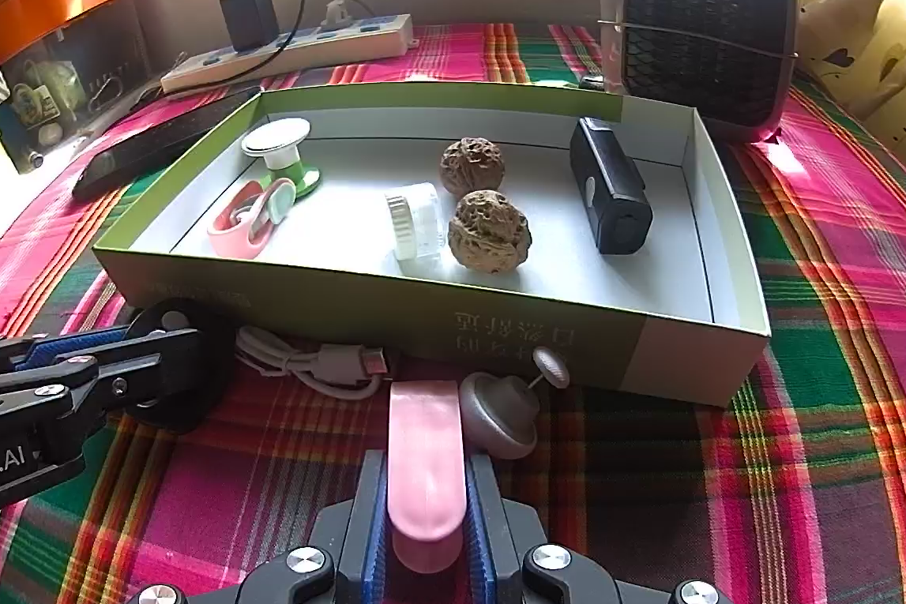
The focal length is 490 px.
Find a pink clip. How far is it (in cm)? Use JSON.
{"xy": [426, 435], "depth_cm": 11.4}
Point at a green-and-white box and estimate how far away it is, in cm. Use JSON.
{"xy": [671, 321], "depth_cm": 11.1}
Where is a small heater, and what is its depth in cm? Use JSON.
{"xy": [698, 0], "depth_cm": 17.7}
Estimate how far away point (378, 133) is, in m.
0.252
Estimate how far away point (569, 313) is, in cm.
12.0
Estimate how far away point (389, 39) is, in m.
0.361
